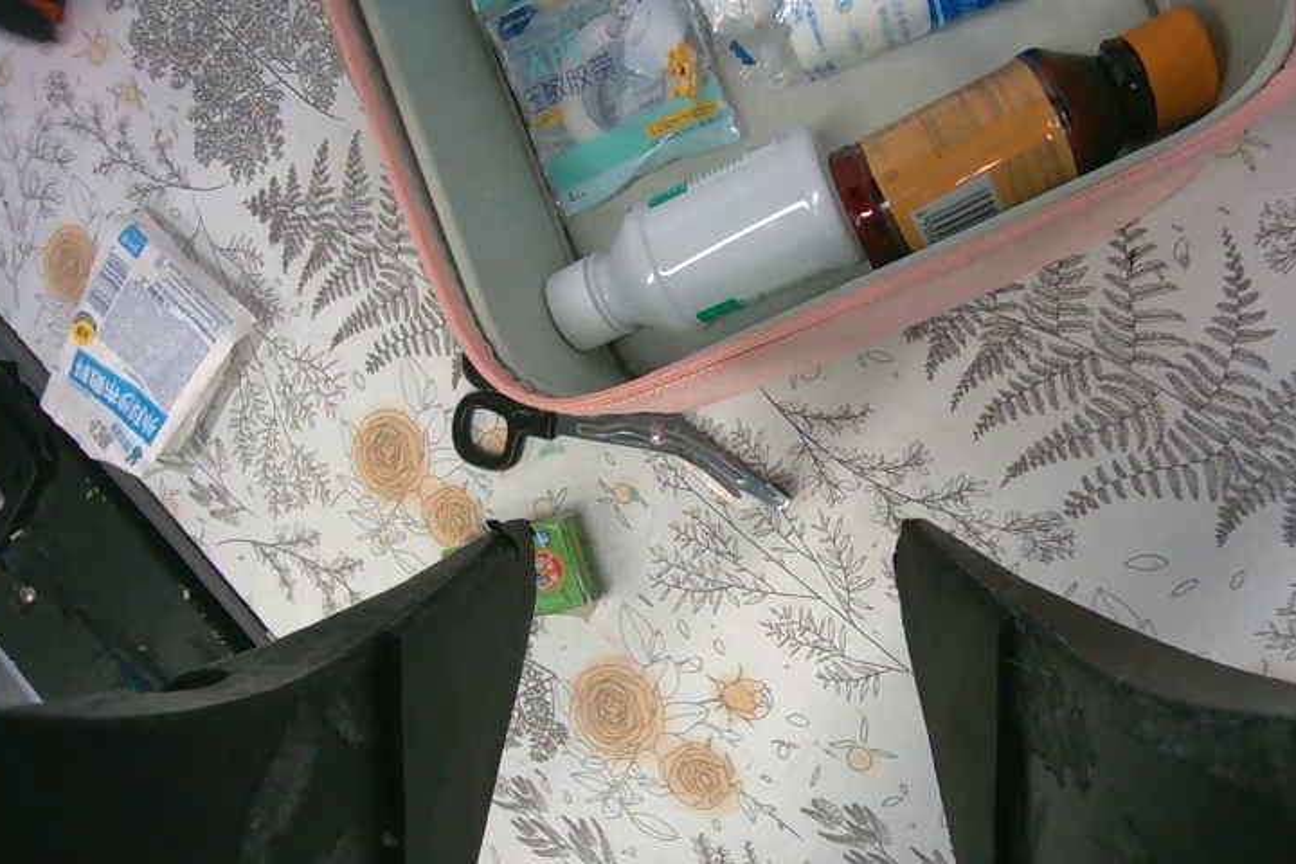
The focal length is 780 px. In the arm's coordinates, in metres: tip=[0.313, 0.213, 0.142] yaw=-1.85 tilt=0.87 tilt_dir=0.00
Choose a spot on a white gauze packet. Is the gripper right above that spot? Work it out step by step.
White gauze packet: at (157, 324)
Spot straight below the gripper: (837, 474)
Offset right in the picture ≈ -0.307 m
Offset up in the picture ≈ 0.065 m
Picture right, in the arm's axes = (cos(yaw), sin(yaw)) = (cos(-1.85), sin(-1.85)) = (-0.276, -0.961)
Picture up, in the arm's axes = (-sin(yaw), cos(yaw)) = (0.961, -0.276)
Move = offset right × picture right + offset up × picture up = -0.307 × (-0.276, -0.961) + 0.065 × (0.961, -0.276) = (0.147, 0.277) m
New position = tip + move = (0.313, 0.213) + (0.147, 0.277) = (0.460, 0.490) m
Length of the move = √(0.147² + 0.277²) = 0.314 m
Lined up (within 0.02 m)? 0.314 ≥ 0.02, so no
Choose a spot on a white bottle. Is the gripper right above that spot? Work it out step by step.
White bottle: at (740, 233)
Spot straight below the gripper: (837, 474)
Offset right in the picture ≈ -0.020 m
Offset up in the picture ≈ 0.076 m
Picture right, in the arm's axes = (cos(yaw), sin(yaw)) = (cos(-1.85), sin(-1.85)) = (-0.276, -0.961)
Picture up, in the arm's axes = (-sin(yaw), cos(yaw)) = (0.961, -0.276)
Move = offset right × picture right + offset up × picture up = -0.020 × (-0.276, -0.961) + 0.076 × (0.961, -0.276) = (0.079, -0.002) m
New position = tip + move = (0.313, 0.213) + (0.079, -0.002) = (0.392, 0.211) m
Length of the move = √(0.079² + (-0.002)²) = 0.079 m
Lined up (within 0.02 m)? 0.079 ≥ 0.02, so no
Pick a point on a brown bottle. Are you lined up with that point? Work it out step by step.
Brown bottle: at (1037, 125)
Spot straight below the gripper: (837, 474)
Offset right in the picture ≈ 0.063 m
Offset up in the picture ≈ 0.099 m
Picture right, in the arm's axes = (cos(yaw), sin(yaw)) = (cos(-1.85), sin(-1.85)) = (-0.276, -0.961)
Picture up, in the arm's axes = (-sin(yaw), cos(yaw)) = (0.961, -0.276)
Move = offset right × picture right + offset up × picture up = 0.063 × (-0.276, -0.961) + 0.099 × (0.961, -0.276) = (0.078, -0.088) m
New position = tip + move = (0.313, 0.213) + (0.078, -0.088) = (0.391, 0.125) m
Length of the move = √(0.078² + (-0.088)²) = 0.118 m
Lined up (within 0.02 m)? 0.118 ≥ 0.02, so no
